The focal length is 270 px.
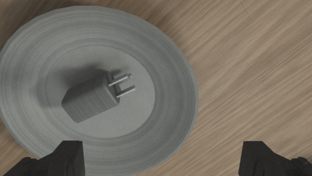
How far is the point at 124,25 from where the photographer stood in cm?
20.4

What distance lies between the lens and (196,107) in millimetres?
236

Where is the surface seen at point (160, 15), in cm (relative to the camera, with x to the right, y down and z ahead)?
(0.4, -6.0, 21.9)

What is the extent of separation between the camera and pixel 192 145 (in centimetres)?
28.9

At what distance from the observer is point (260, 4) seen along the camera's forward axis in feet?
0.709

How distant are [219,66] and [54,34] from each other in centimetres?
14.4

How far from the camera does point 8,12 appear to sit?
0.705 feet

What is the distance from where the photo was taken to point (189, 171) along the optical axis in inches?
12.13

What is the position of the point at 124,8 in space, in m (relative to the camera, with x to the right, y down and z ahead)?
(-0.026, -0.065, 0.215)

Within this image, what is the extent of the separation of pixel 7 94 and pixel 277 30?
23.9cm

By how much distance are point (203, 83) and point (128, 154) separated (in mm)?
106

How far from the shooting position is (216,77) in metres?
0.248

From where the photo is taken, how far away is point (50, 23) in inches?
7.85

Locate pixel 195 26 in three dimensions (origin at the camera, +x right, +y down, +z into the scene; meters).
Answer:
(0.033, -0.052, 0.224)

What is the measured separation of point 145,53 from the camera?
22.5 cm

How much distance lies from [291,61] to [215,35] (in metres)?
0.076

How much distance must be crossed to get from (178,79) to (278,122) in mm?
125

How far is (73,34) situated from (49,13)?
2.6cm
